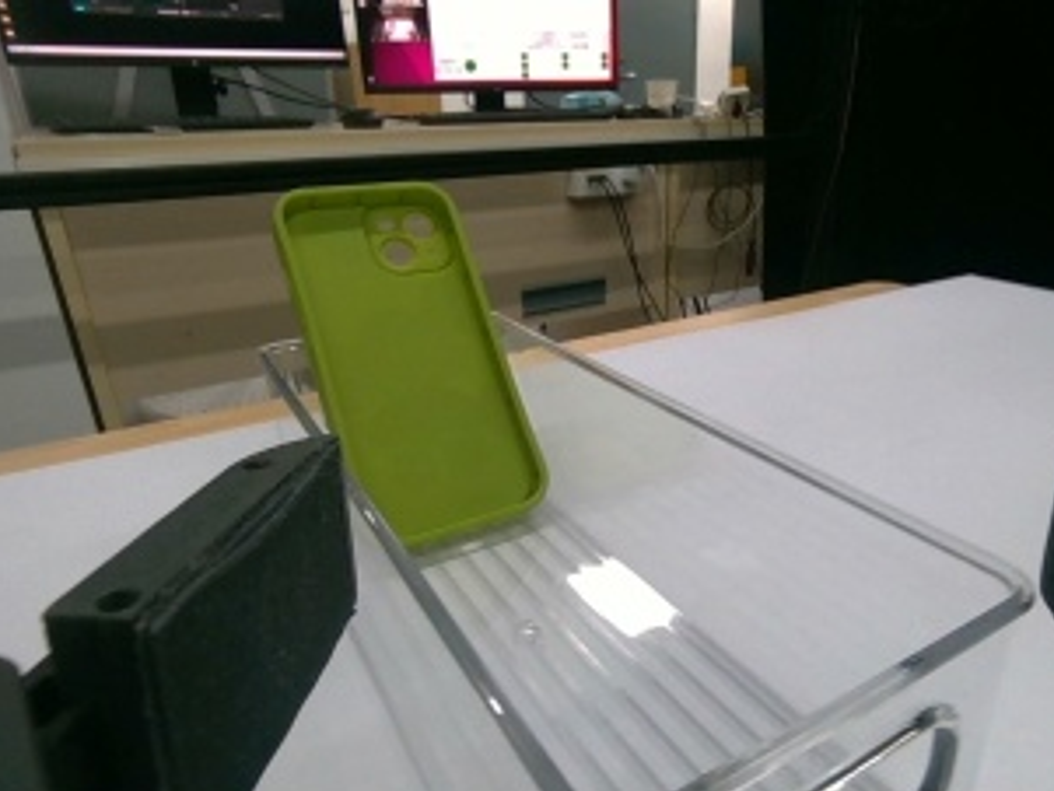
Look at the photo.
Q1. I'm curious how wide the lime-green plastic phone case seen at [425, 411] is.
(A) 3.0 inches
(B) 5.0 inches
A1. (A)

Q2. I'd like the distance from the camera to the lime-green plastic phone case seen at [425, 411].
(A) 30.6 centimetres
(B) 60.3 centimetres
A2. (A)

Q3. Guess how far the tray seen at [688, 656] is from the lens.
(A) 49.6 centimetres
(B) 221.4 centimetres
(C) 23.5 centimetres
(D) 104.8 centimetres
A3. (C)

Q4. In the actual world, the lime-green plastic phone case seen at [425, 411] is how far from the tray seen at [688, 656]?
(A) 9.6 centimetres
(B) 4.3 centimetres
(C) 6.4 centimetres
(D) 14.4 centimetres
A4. (D)

